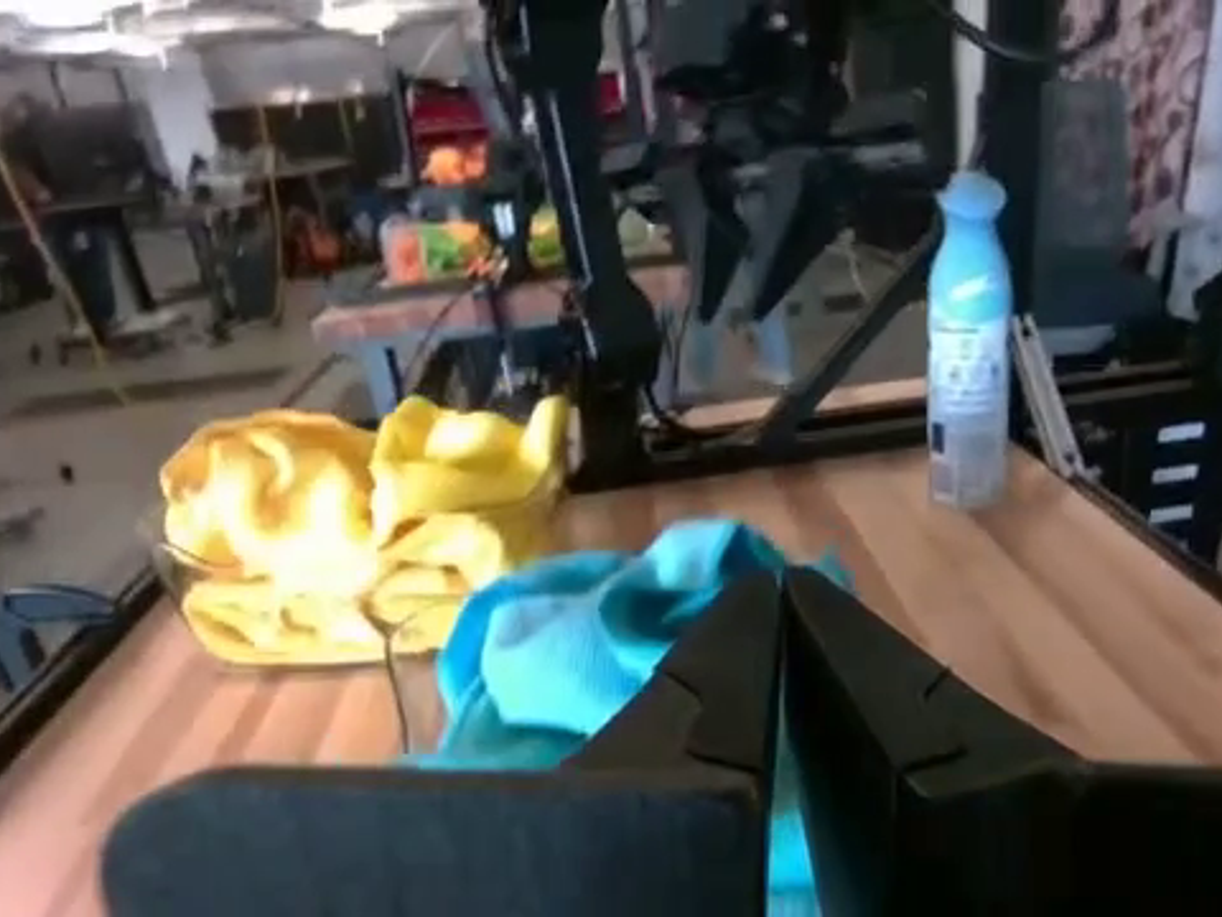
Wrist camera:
Question: how wide is the yellow towel at (342, 526), more than 200mm? True or false?
Answer: False

Question: Give me a length estimate for the yellow towel at (342, 526).
Answer: around 228mm

Question: what depth is the yellow towel at (342, 526) at
Answer: It's about 496mm away.

Question: Find the real distance, not the image one, between the yellow towel at (342, 526) and the teal towel at (563, 635).
Answer: My estimate is 261mm.

